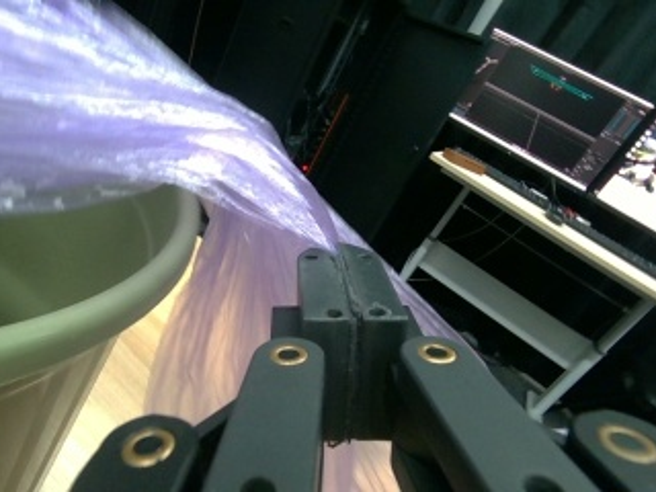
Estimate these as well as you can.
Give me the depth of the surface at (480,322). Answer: 7 feet
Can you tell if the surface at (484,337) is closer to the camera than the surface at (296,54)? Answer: No
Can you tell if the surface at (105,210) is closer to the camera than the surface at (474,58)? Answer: Yes
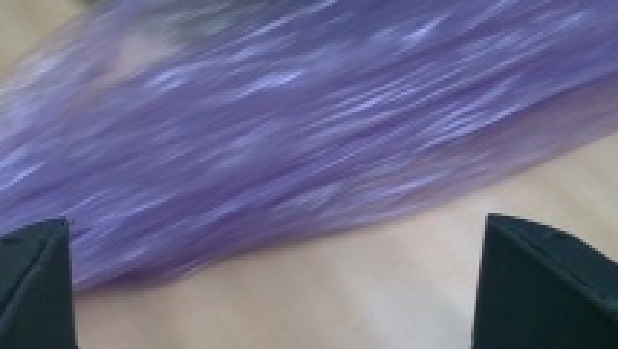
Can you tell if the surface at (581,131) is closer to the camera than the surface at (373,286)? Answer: No
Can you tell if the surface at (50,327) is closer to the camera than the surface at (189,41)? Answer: Yes
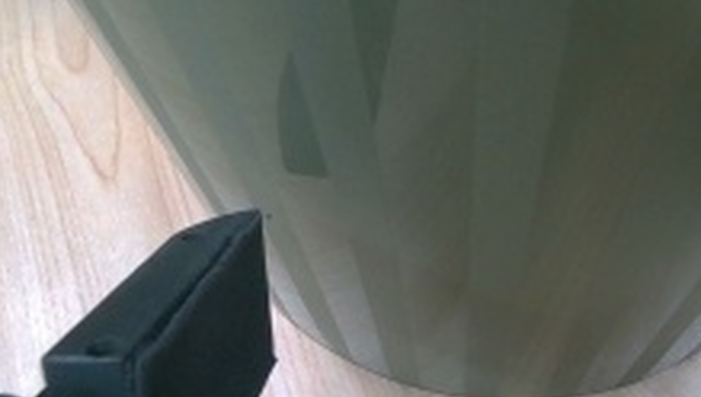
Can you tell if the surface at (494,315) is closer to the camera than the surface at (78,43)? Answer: Yes
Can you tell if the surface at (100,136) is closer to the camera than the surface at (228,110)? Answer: No
